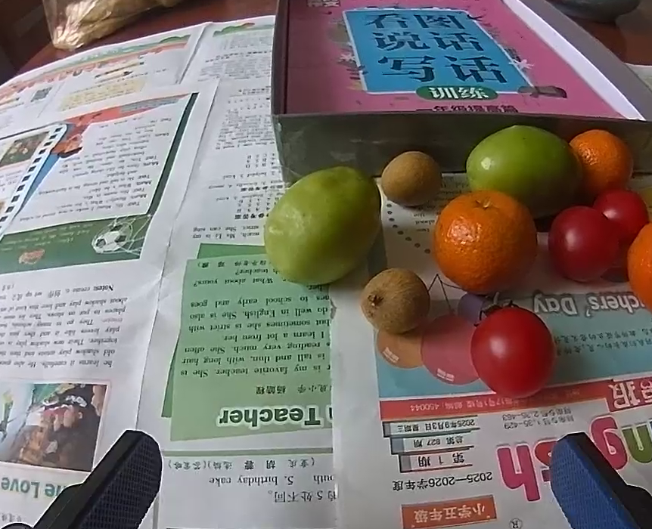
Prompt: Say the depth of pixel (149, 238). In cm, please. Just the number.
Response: 21.0

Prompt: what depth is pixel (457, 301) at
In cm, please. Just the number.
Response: 17.9

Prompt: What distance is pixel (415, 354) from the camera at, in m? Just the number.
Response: 0.165

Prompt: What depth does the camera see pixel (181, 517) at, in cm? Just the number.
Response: 13.0

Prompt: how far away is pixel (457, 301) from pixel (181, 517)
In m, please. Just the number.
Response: 0.129

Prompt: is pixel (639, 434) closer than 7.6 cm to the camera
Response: no

